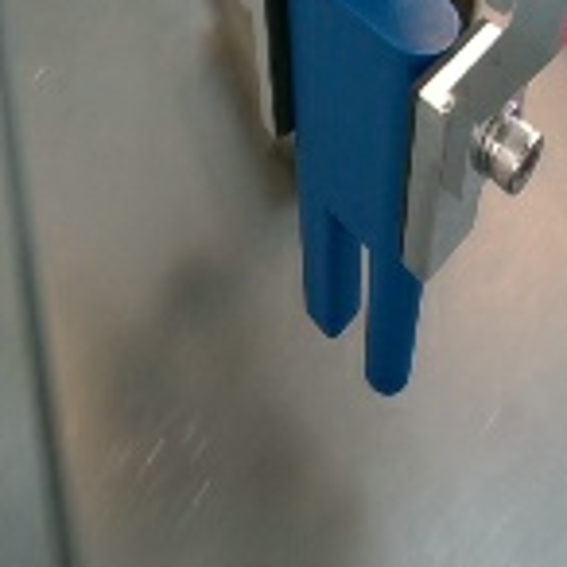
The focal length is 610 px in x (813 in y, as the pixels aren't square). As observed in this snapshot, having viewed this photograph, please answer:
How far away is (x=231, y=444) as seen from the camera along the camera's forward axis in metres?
0.250

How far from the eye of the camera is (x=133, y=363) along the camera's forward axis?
0.890ft

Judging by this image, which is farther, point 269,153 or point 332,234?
point 269,153

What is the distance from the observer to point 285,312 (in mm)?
279

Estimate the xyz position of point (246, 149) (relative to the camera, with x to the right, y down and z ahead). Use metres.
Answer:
(-0.019, -0.054, 0.329)

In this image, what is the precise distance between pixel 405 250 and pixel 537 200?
196 millimetres

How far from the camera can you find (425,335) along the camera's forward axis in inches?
10.53

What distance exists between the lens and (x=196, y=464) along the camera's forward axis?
0.247 m

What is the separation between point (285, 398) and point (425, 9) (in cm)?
16.6

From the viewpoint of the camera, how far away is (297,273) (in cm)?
28.9

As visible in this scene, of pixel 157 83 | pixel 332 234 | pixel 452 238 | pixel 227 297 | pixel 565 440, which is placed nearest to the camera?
pixel 452 238

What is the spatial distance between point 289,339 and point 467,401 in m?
0.080

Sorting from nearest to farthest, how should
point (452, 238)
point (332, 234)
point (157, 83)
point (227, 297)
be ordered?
point (452, 238) < point (332, 234) < point (227, 297) < point (157, 83)

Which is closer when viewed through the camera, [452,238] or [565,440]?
[452,238]

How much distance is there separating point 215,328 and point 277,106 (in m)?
0.143

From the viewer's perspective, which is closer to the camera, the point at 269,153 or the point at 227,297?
the point at 227,297

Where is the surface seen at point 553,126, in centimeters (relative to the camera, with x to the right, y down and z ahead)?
(15.0, -6.6, 32.4)

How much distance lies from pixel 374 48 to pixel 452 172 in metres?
0.023

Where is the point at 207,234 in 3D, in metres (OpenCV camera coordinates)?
(-0.037, -0.018, 0.303)

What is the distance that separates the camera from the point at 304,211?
0.542 ft

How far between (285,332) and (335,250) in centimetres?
10.7

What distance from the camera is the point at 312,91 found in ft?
0.447

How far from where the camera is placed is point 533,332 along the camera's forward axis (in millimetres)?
265
